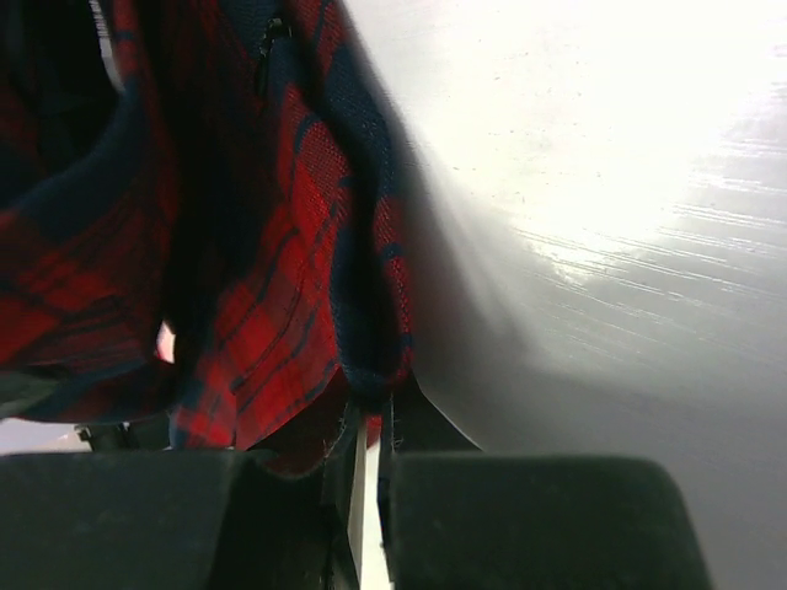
lens-to-cloth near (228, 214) distance ... 0.180 m
the cloth sideways correction ... left 0.057 m
